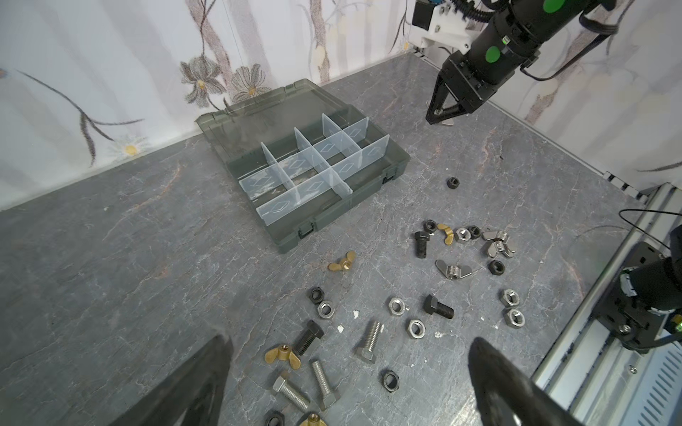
Q: How far should the hand move laterally to line up with the black nut at (496, 267)?
Options: 26 cm to the right | 26 cm to the left
A: 26 cm to the right
Q: Shift needed to aim at the brass wing nut at (282, 354), excluding any forward motion?
Options: 9 cm to the left; 21 cm up | 9 cm to the right; 21 cm down | 9 cm to the left; 21 cm down | 9 cm to the right; 21 cm up
A: 9 cm to the left; 21 cm down
Q: What's the horizontal offset of the dark grey plastic organiser case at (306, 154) from the tool tip in this view?
Options: 8 cm to the right | 8 cm to the left
A: 8 cm to the left
Q: State whether the black screw at (432, 305) appears left or right of the gripper.
Options: left | right
A: right
Q: How far forward along the gripper's pointing direction does the black screw at (432, 305) sit relative to the gripper's fingertips?
Options: 3 cm | 10 cm | 6 cm | 19 cm
A: 19 cm
Q: Please estimate how far the black nut at (496, 267) lies ahead of the gripper tips along its pointing axis.
Options: 26 cm | 48 cm
A: 26 cm
Q: would 29 cm of forward travel leave the gripper short of the dark grey plastic organiser case
Options: Yes | No
A: Yes
